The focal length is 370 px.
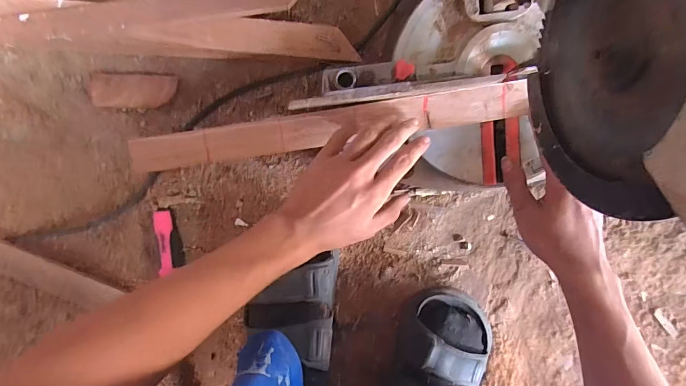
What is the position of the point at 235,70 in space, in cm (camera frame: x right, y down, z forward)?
(-12.6, -14.3, 43.5)

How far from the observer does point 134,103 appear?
1.418ft

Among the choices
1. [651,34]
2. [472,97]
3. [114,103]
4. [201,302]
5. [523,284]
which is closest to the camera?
[651,34]

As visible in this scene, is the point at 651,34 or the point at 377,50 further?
the point at 377,50

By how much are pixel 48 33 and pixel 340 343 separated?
0.469 metres

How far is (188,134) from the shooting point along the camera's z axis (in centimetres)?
39.0

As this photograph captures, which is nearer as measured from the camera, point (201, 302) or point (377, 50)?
point (201, 302)

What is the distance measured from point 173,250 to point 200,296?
0.687 feet

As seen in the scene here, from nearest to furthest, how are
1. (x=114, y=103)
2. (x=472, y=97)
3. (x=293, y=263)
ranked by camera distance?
(x=293, y=263) < (x=472, y=97) < (x=114, y=103)

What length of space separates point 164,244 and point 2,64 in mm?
266

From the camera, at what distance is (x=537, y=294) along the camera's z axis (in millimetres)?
487

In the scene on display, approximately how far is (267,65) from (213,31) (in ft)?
0.219

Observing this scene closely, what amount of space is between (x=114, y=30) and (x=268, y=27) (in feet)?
0.515

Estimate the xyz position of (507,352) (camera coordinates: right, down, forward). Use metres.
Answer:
(0.214, 0.207, 0.484)

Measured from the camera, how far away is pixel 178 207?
17.80 inches

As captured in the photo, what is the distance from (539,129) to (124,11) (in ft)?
1.345

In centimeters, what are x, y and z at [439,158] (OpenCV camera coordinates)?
(10.6, -3.8, 41.1)

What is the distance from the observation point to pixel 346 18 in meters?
0.430

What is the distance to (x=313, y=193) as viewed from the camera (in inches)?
13.13

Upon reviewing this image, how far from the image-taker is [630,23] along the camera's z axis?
21.0 cm

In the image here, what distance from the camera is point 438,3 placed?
15.04 inches

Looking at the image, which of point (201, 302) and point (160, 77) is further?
point (160, 77)

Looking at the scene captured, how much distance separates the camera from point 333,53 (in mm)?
420
